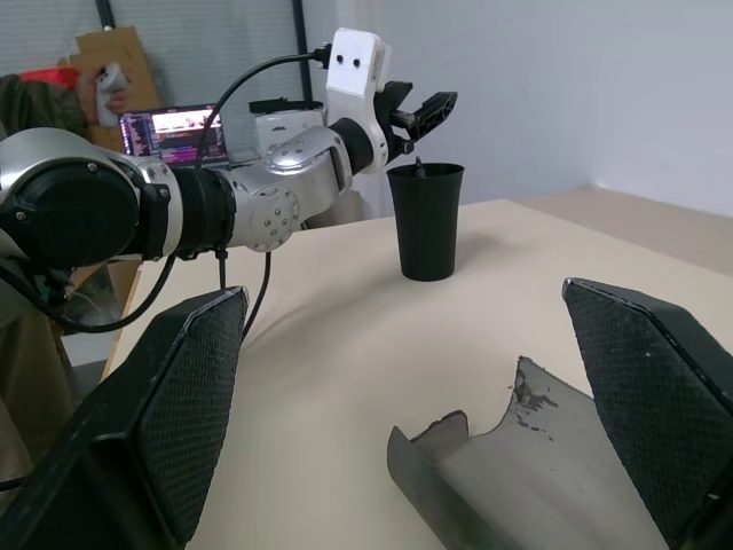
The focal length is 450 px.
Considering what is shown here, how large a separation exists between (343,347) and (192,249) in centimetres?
14.6

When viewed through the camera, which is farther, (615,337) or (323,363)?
(323,363)

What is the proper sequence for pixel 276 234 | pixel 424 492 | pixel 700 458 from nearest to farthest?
pixel 700 458, pixel 424 492, pixel 276 234

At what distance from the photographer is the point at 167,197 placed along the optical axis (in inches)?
11.03

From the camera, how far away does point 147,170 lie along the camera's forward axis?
27.5cm

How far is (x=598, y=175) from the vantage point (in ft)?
2.714

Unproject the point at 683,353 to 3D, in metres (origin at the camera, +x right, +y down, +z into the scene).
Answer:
(0.047, 0.012, 0.066)

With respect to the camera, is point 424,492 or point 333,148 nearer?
point 424,492

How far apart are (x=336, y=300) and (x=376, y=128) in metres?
0.175

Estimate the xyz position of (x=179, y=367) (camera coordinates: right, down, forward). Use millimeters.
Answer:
(-27, 14, 66)

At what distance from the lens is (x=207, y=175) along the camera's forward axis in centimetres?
31.7

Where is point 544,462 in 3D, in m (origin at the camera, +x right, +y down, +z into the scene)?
(0.101, 0.107, 0.253)

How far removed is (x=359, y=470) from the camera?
26.2 cm

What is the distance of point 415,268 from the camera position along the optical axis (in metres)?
0.495

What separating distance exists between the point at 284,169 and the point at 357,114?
89 mm

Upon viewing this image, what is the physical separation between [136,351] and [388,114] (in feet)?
1.267

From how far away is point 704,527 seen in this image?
61mm

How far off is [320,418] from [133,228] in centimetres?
16.8

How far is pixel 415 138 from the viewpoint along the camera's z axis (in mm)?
445

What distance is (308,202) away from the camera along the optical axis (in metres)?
0.371

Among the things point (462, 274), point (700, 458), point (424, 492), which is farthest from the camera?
point (462, 274)

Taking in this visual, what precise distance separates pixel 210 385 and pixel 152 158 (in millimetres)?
255
